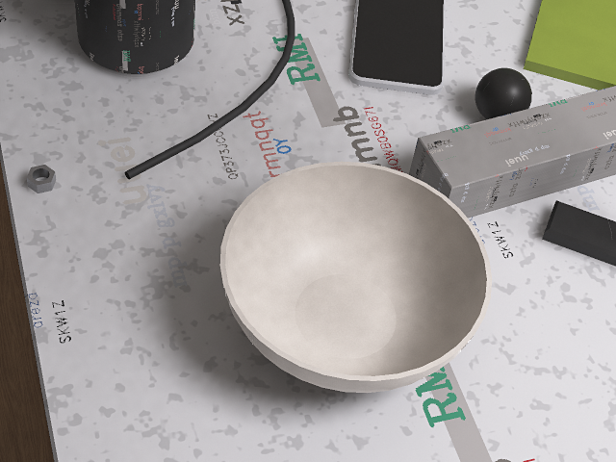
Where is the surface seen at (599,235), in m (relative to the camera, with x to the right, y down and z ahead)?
(0.190, 0.003, 0.737)

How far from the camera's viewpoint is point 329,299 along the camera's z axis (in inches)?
27.29

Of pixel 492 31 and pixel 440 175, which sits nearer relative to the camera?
pixel 440 175

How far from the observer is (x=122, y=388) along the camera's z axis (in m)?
0.645

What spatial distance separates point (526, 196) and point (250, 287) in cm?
20.8

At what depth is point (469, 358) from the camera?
681 mm

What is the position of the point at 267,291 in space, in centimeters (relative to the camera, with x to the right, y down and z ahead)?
(-2.5, 3.6, 68.4)

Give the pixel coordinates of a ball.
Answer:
[502,93]

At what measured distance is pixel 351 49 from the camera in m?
0.834

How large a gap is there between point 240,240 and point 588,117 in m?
0.263

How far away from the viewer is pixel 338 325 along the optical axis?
2.237ft

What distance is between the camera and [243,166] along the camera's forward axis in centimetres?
76.1

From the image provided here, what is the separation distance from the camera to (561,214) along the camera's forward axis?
745mm

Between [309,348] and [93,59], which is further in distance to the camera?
[93,59]

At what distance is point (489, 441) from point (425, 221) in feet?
0.458

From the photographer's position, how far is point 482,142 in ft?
2.431

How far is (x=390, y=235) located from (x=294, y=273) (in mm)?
66

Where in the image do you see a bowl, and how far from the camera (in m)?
(354, 275), 0.707 m

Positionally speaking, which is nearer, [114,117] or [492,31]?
[114,117]
